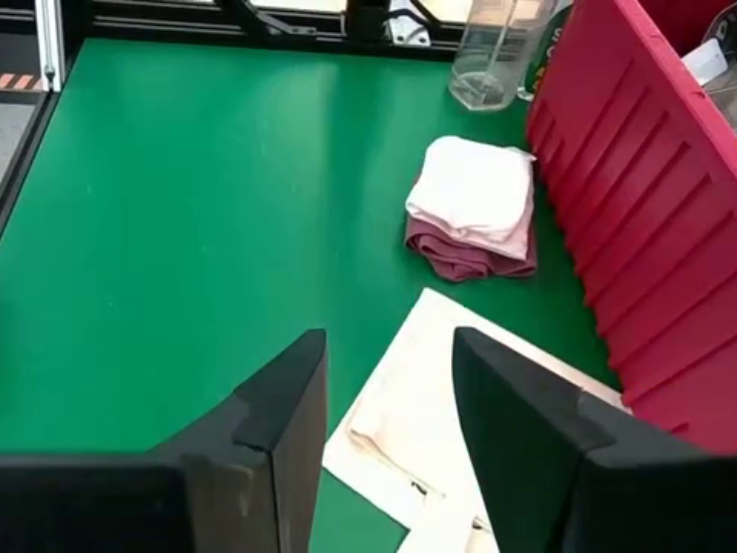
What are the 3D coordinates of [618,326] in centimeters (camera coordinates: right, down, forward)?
(21.1, 4.2, 43.5)

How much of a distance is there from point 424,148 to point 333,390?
315mm

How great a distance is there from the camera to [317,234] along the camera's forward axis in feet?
1.59

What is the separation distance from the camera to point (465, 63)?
62.1 centimetres

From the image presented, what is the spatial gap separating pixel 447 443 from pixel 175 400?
21.0cm

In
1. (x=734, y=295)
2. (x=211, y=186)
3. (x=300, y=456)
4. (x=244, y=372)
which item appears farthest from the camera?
(x=211, y=186)

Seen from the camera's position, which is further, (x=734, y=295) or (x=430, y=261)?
(x=430, y=261)

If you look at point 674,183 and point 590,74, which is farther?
point 590,74

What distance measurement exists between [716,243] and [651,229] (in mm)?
65

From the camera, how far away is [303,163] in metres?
0.54

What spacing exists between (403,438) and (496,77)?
0.45m

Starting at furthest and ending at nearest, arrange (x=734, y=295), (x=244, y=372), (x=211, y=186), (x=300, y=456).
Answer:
(x=211, y=186) > (x=244, y=372) > (x=734, y=295) > (x=300, y=456)

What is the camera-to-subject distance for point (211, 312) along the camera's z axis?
1.379 ft

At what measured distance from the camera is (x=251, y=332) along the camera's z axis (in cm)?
41.6

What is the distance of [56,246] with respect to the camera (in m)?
0.43

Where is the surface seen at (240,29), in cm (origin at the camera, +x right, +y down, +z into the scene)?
(-16.6, -31.7, 62.9)

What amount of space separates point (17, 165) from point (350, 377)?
0.39m

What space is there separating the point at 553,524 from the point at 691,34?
65.9cm

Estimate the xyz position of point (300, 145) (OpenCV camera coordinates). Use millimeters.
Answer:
(-77, -147, 553)

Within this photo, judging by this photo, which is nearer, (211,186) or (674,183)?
(674,183)

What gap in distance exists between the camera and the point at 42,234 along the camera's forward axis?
437 mm

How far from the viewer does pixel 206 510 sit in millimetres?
38

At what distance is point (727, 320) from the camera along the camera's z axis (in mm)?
313
